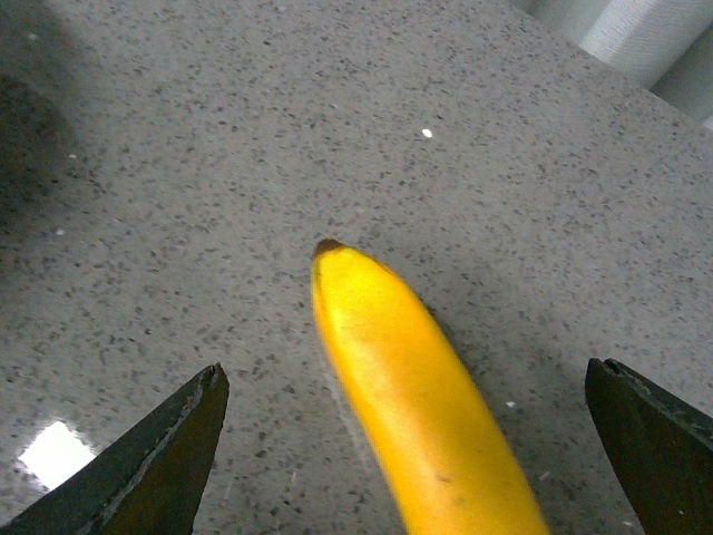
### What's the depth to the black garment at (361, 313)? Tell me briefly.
I can't tell, because I don't see any black garment.

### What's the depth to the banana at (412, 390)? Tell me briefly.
In this image, the depth of the banana at (412, 390) is roughly 11.4 cm.

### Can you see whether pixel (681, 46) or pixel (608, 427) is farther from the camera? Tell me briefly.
Ranking pixel (681, 46) and pixel (608, 427) by depth, the farther comes out as pixel (681, 46).

